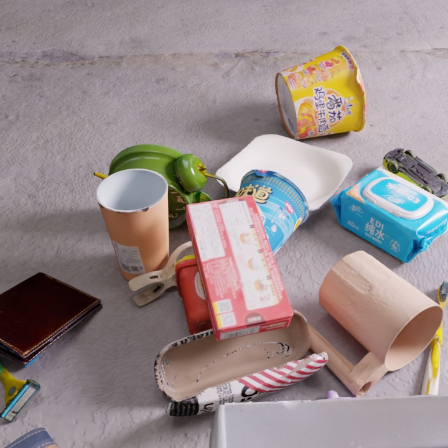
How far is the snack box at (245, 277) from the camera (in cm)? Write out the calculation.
Opposite edges: (221, 200), (255, 333)
Real size ≈ 14.0 cm
Apparent size = √((255 - 221)² + (333 - 200)²) = 137 px
Focal length ≈ 570 px
Depth = focal length · real size / apparent size = 570 · 14.0 / 137 = 58.2 cm
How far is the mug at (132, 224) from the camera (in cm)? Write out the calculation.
Opposite edges: (129, 169), (129, 280)
Real size ≈ 12.9 cm
Apparent size = 280 - 169 = 111 px
Depth = focal length · real size / apparent size = 570 · 12.9 / 111 = 66.2 cm
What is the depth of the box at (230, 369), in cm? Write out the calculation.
Opposite edges: (156, 384), (310, 340)
Real size ≈ 15.6 cm
Apparent size = √((310 - 156)² + (384 - 340)²) = 160 px
Depth = focal length · real size / apparent size = 570 · 15.6 / 160 = 55.6 cm
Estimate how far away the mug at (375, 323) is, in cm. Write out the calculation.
Opposite edges: (412, 284), (329, 369)
Real size ≈ 12.4 cm
Apparent size = √((412 - 329)² + (369 - 284)²) = 119 px
Depth = focal length · real size / apparent size = 570 · 12.4 / 119 = 59.4 cm
